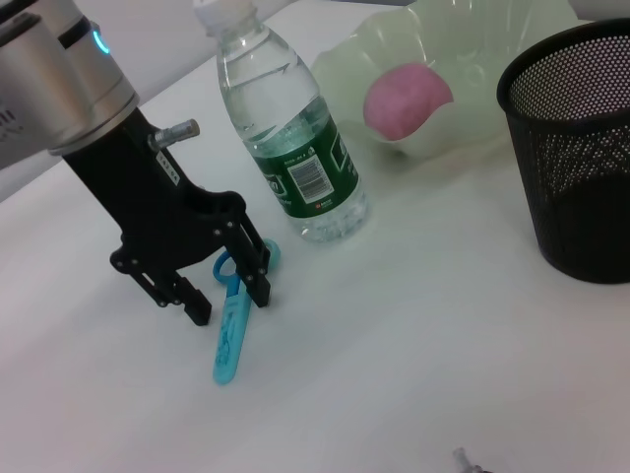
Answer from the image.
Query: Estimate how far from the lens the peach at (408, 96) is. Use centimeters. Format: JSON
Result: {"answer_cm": 42.4}
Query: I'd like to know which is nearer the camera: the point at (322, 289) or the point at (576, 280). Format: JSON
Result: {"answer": "point at (576, 280)"}
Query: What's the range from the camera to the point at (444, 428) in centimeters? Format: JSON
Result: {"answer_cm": 28.3}
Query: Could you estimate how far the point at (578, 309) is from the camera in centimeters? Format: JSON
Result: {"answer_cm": 30.1}
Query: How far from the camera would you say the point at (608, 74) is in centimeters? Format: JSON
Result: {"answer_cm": 30.2}
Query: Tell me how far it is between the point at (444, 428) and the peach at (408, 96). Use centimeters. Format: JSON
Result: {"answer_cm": 23.7}
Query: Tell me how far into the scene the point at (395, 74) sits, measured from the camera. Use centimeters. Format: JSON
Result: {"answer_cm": 43.9}
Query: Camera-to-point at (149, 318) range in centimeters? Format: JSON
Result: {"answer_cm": 44.5}
